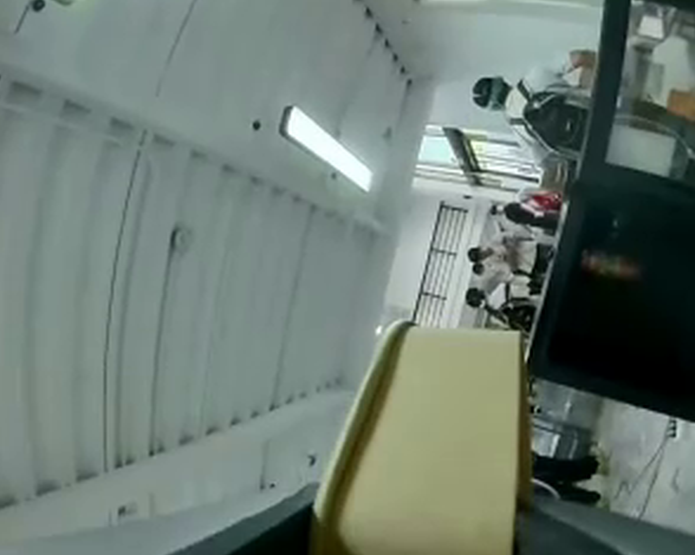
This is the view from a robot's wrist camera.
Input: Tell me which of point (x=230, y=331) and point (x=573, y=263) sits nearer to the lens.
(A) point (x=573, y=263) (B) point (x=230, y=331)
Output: (A) point (x=573, y=263)
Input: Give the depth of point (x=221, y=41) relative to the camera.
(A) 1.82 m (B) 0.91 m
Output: (A) 1.82 m
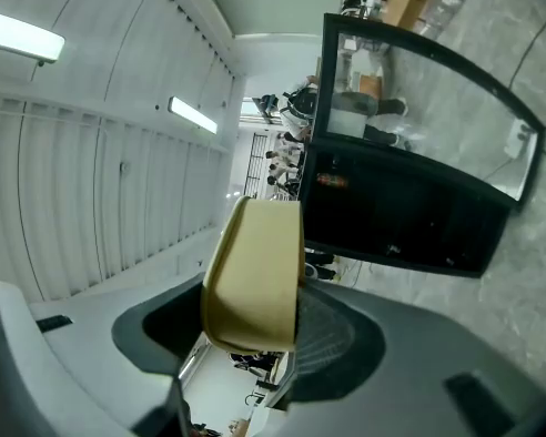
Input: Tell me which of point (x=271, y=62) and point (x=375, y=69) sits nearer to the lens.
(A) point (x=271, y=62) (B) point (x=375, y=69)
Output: (B) point (x=375, y=69)
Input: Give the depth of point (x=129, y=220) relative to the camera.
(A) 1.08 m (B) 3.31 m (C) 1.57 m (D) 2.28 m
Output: (C) 1.57 m
